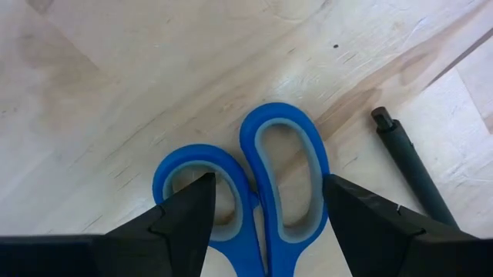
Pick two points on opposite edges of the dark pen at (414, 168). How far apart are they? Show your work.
Actual span: about 1.0 cm
Opposite edges: (402, 176), (422, 164)
Apparent span = sqrt((422 - 402)^2 + (176 - 164)^2) = 23 px
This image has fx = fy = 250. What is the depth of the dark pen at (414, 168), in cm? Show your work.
Depth = focal length * actual span / apparent span = 250 * 1.0 / 23 = 10.9 cm
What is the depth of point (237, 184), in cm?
10.5
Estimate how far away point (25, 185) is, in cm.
10.4
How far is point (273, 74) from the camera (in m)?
0.100
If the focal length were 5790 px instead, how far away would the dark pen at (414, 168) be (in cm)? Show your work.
Depth = focal length * actual span / apparent span = 5790 * 1.0 / 23 = 251.7 cm
